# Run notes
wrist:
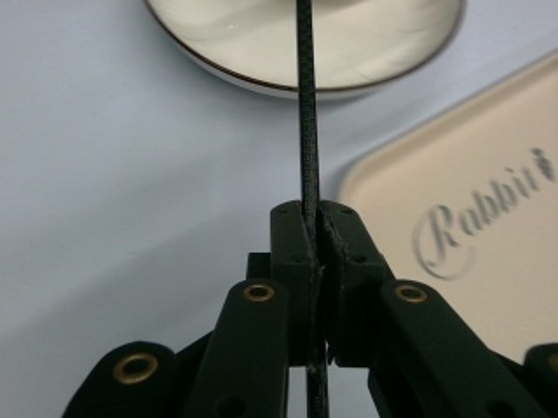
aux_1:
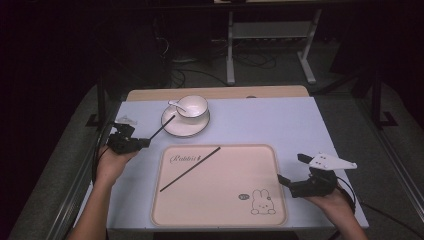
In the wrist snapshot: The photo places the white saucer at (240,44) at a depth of 21.0 cm.
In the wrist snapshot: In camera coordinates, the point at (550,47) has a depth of 24.9 cm.
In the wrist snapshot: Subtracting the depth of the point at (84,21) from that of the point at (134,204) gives -3.6 cm.
